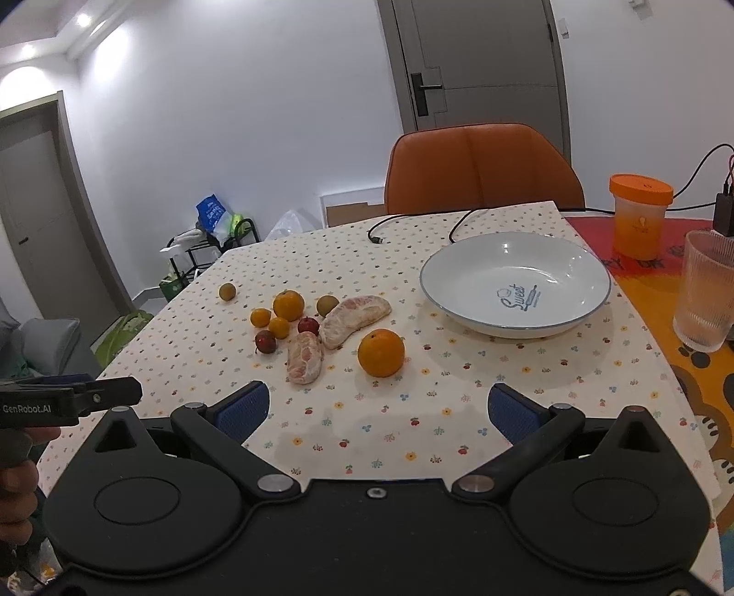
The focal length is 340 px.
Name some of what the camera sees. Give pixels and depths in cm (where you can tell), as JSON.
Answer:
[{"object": "white bowl", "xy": [574, 275], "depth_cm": 34.8}, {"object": "ribbed glass", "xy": [704, 294]}, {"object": "orange-lidded jar", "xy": [640, 220], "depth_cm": 35.2}, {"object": "big orange", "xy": [381, 352], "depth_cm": 29.0}, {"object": "brown fruit", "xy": [227, 291], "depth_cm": 49.3}]

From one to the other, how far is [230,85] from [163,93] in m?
0.55

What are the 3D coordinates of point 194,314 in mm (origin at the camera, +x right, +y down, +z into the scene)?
(-286, 17, 484)

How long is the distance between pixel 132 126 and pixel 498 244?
101.87 inches

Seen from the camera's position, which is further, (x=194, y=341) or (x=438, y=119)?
(x=438, y=119)

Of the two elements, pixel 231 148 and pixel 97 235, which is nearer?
pixel 231 148

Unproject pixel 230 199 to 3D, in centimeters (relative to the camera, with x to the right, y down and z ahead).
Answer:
(-92.7, -65.5, 195.9)

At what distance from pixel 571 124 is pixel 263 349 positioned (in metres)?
1.82

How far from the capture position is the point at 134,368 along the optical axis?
38.3 centimetres

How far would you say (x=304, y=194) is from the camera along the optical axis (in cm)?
188.2

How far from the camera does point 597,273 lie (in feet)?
1.04

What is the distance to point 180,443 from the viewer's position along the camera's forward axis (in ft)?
0.25

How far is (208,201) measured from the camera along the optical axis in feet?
6.03

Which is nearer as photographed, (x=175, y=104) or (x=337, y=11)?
(x=337, y=11)

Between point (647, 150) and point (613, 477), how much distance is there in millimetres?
1272

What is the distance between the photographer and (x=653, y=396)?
20.4 centimetres

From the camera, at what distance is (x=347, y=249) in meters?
0.57

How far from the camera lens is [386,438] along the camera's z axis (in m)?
0.24
